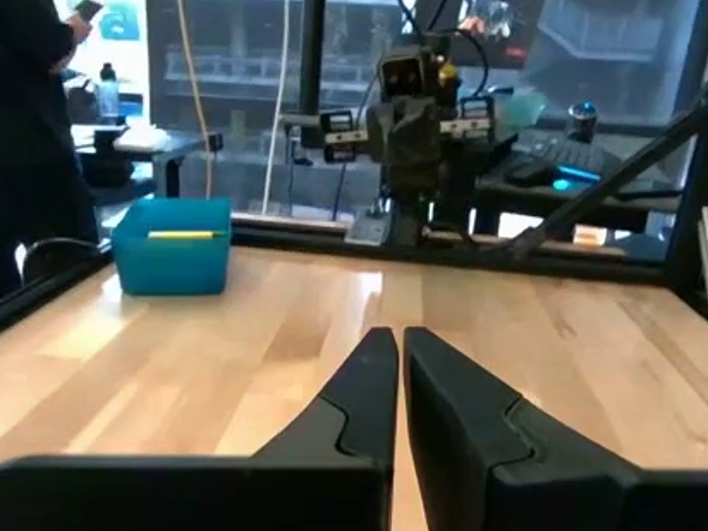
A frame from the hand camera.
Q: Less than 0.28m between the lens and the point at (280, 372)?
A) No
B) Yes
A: A
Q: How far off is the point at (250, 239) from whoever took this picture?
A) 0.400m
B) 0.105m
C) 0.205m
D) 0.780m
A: D
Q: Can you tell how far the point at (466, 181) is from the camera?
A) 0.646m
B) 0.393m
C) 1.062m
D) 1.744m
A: C
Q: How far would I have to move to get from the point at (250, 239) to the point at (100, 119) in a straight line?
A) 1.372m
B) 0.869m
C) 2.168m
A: C
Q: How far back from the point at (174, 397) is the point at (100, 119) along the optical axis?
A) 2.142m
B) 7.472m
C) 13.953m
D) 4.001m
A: A
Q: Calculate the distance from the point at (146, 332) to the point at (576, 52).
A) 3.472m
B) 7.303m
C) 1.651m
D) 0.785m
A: A
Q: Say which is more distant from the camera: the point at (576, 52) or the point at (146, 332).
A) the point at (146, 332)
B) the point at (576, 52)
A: B
